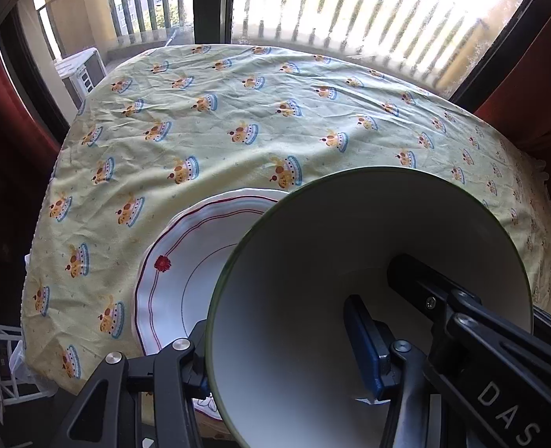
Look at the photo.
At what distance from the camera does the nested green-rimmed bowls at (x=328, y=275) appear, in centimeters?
11.2 centimetres.
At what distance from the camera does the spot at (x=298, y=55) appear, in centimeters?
37.3 centimetres.
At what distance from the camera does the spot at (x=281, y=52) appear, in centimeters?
38.0 centimetres.
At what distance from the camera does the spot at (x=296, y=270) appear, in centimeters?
10.2 centimetres.
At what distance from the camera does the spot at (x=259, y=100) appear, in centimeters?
31.4 centimetres.
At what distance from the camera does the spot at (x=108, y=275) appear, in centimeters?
20.4 centimetres.
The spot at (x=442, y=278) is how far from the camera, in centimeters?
The camera is 8.1 centimetres from the spot at (x=442, y=278).
